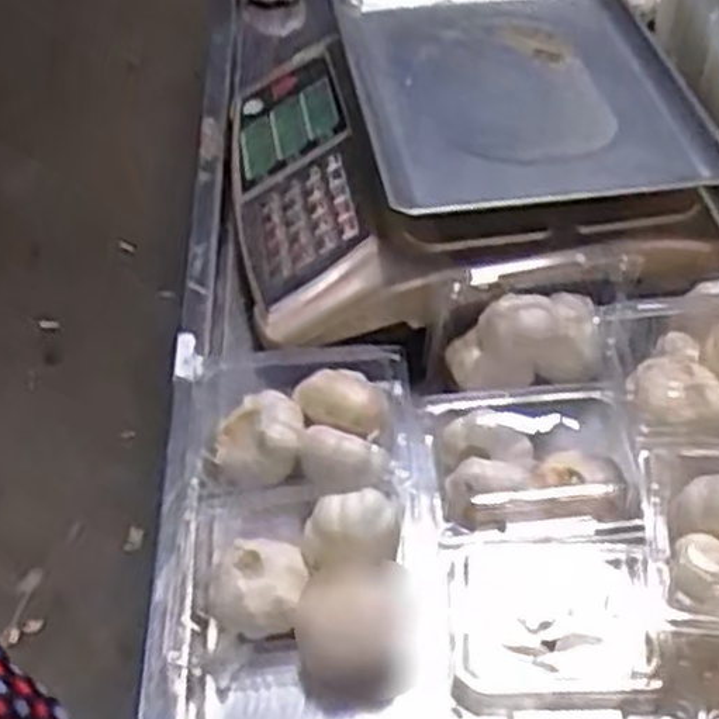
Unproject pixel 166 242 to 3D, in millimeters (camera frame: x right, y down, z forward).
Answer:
(-383, -231, 2194)

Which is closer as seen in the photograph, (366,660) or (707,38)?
(366,660)

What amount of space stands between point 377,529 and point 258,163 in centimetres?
38.4

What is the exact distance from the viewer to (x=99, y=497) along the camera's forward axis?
175.3 centimetres

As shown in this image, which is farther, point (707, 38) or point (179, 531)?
point (707, 38)

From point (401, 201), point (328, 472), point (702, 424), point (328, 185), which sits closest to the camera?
point (702, 424)

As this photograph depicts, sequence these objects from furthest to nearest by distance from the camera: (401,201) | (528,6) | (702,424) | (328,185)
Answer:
(528,6) > (328,185) > (401,201) > (702,424)

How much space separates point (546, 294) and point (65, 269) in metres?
1.522

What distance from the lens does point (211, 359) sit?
688 mm

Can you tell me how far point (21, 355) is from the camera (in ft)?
6.301

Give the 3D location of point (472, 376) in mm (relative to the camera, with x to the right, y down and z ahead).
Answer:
(77, 12, 688)

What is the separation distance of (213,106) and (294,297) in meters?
0.279

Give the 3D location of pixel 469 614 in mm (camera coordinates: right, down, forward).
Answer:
(60, 140, 548)

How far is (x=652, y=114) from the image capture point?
0.755 m

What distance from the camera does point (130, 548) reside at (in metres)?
1.639

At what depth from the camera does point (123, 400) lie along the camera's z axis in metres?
1.835

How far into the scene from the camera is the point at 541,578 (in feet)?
1.799

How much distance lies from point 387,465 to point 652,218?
26.9cm

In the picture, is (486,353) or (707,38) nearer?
(486,353)

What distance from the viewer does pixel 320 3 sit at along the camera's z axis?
1.136m

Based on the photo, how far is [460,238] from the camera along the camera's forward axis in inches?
27.35

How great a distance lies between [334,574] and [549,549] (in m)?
0.120

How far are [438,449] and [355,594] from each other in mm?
110
